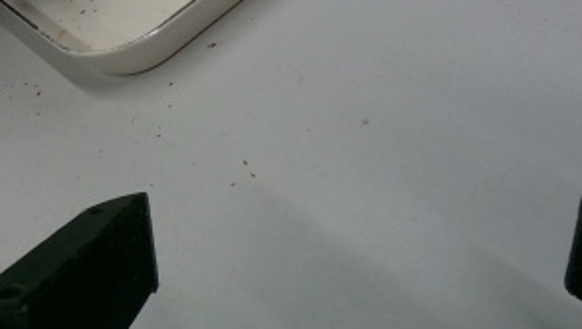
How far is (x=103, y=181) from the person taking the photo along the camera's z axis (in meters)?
0.16

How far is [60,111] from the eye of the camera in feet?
0.60

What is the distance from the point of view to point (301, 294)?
0.393 ft

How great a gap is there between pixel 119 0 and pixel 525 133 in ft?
0.62

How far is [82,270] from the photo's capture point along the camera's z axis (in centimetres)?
7.1

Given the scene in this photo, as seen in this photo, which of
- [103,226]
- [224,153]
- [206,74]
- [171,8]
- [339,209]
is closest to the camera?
[103,226]

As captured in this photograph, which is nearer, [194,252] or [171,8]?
[194,252]

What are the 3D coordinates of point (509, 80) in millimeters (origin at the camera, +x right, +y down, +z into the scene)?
(77, -30, 147)

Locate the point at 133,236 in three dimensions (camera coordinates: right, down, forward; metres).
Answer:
(-0.031, 0.014, 0.087)

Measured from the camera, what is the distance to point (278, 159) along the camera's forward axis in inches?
5.80

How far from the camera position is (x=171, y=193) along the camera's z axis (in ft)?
0.49

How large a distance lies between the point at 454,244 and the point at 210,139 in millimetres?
91

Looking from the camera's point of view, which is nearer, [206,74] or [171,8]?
[206,74]

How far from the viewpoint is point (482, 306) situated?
108 mm

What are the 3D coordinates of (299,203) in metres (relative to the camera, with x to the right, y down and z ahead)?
(0.003, 0.012, 0.136)

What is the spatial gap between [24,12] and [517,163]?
0.24m

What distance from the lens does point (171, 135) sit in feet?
0.54

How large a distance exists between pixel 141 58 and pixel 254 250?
0.312 feet

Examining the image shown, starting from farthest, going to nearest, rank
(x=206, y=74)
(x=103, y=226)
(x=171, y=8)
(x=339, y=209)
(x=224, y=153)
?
(x=171, y=8) > (x=206, y=74) > (x=224, y=153) > (x=339, y=209) > (x=103, y=226)

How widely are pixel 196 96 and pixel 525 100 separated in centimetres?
12.0

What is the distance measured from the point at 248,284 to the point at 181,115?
74mm

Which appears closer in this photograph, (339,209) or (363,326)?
(363,326)

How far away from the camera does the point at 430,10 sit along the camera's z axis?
0.17 m
